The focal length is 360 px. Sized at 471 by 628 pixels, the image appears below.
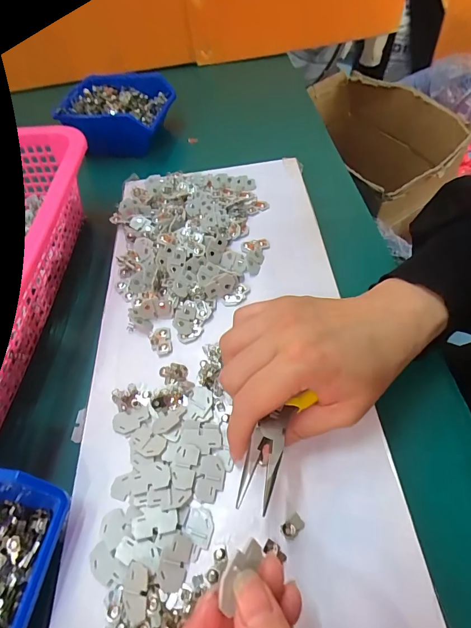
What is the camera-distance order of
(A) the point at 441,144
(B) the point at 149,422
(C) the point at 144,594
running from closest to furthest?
(C) the point at 144,594
(B) the point at 149,422
(A) the point at 441,144

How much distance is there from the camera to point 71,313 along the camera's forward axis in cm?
36.5

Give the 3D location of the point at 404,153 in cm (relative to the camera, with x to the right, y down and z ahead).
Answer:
(45.2, -42.8, 96.7)

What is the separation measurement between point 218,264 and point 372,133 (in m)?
0.87

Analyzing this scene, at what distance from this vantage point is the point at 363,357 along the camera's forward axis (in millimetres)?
203

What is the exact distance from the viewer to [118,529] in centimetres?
21.8

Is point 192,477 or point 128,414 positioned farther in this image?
point 128,414

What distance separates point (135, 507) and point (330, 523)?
0.383 feet

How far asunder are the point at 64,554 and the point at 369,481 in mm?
187

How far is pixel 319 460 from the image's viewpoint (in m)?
0.23

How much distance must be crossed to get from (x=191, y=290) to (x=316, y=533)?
0.20 m

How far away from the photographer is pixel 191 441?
24.0 cm

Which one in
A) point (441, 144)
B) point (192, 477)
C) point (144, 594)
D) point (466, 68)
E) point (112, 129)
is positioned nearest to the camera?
point (144, 594)

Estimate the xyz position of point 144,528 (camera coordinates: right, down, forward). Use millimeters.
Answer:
(-53, 125, 211)

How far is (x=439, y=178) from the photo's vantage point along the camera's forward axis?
0.76 metres

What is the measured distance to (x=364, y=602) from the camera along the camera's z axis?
18.5 centimetres

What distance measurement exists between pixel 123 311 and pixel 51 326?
7.9 centimetres

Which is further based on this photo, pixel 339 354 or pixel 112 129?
pixel 112 129

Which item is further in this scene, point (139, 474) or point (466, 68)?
point (466, 68)

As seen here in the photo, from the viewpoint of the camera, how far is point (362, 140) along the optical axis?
1.00 m

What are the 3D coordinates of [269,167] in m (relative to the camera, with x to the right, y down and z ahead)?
(0.038, -0.166, 0.410)

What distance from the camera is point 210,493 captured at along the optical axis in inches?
8.83

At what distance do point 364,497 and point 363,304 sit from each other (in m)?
0.12
